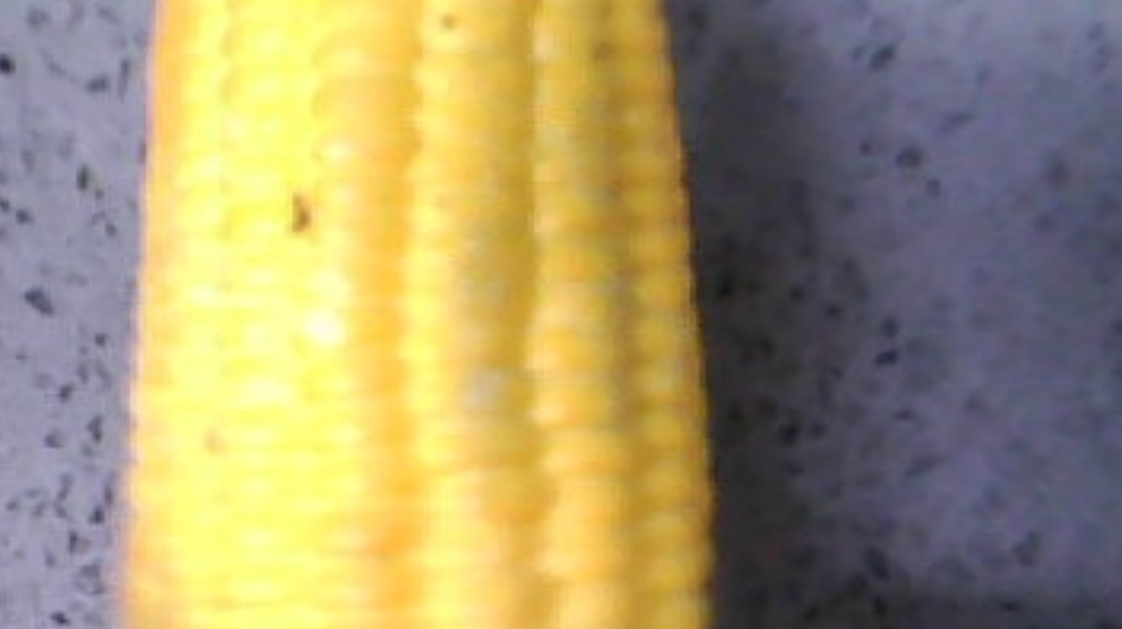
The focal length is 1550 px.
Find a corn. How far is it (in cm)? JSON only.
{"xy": [417, 522], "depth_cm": 11.5}
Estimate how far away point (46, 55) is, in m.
0.176
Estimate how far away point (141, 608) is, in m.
0.128
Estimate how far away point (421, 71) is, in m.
0.122
